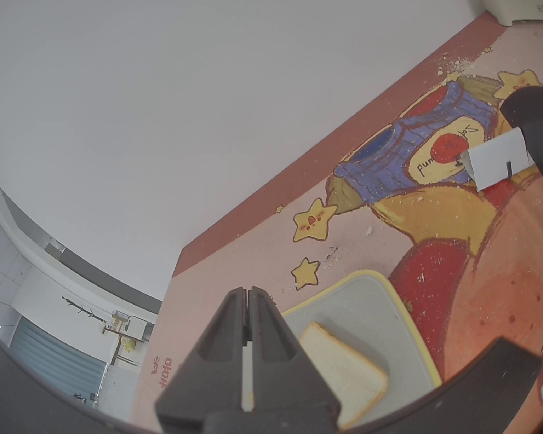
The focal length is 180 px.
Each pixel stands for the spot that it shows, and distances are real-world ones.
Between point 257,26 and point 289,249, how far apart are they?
1.061 feet

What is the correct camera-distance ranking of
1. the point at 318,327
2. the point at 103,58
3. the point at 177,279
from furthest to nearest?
1. the point at 177,279
2. the point at 103,58
3. the point at 318,327

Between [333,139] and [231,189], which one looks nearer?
[333,139]

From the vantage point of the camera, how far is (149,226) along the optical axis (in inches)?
20.40

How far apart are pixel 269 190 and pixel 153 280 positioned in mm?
891

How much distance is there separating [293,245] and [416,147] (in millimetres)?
185

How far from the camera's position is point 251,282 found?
251 mm

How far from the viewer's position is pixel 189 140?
317 mm

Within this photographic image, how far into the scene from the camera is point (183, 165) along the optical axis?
14.10 inches

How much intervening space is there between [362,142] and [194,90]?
0.28 metres

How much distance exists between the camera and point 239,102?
0.883 ft

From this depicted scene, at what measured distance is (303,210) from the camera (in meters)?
0.26

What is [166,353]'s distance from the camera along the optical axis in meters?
0.29

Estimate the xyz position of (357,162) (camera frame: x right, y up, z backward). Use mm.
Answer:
(115, 69, -227)

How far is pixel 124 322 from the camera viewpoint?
77.79 inches

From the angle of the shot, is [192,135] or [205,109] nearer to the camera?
[205,109]

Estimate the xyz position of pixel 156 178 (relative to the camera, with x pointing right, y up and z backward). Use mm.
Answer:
(-274, 89, -382)

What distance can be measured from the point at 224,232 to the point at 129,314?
108.32 inches

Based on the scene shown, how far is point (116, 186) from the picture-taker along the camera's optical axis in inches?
15.70

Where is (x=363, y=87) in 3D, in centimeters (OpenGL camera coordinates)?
(16.0, 20.9, -24.7)

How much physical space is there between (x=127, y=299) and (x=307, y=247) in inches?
108.12

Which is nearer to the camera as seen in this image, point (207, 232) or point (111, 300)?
point (207, 232)

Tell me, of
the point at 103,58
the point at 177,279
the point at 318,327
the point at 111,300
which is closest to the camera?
the point at 318,327
